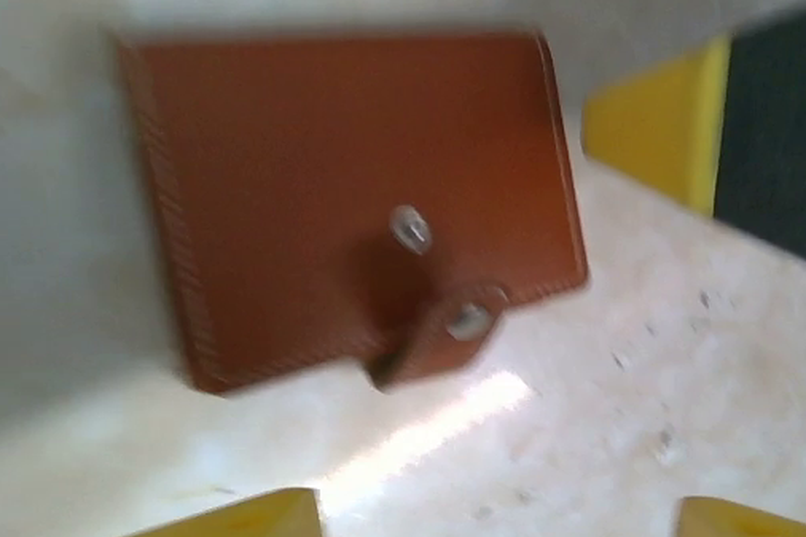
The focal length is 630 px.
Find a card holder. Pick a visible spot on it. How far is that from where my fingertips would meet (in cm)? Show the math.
Where the fingertips would meet: pixel (499, 524), depth ≈ 9.4 cm
Card holder: pixel (346, 195), depth ≈ 14.0 cm
Forward = object depth − fingertip depth = 14.0 − 9.4 = 4.6 cm
Right of the fingertips ≈ -3.4 cm
Down from the fingertips ≈ -5.7 cm
Total distance = √(forward² + right² + down²) = √(4.6² + (-3.4)² + (-5.7)²) = 8.1 cm
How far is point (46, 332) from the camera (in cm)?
12.8
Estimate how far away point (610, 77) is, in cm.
20.2
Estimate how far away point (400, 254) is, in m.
0.15
